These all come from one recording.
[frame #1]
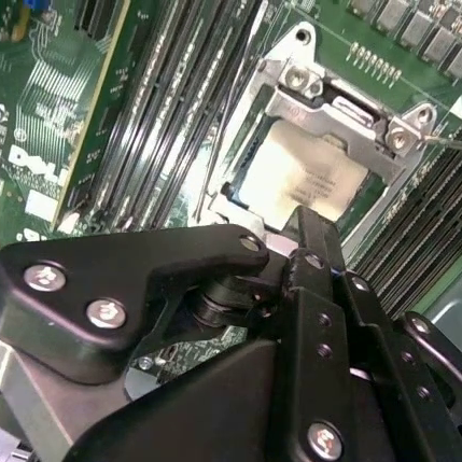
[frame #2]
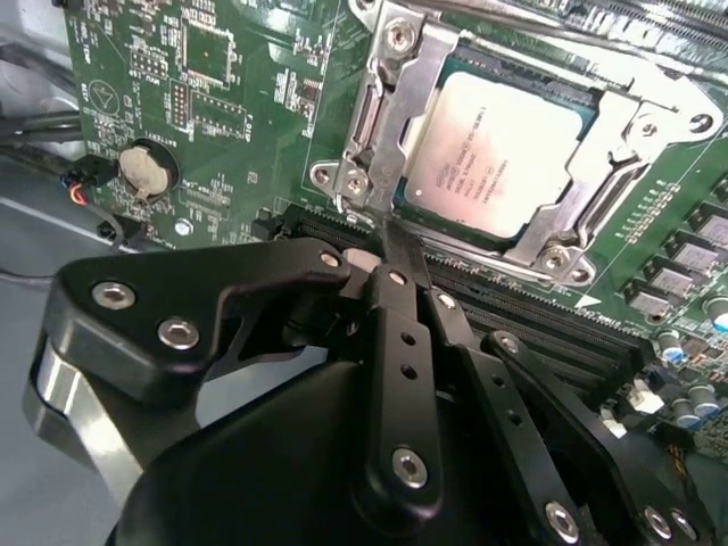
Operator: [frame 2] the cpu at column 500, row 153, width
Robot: About 0.04m.
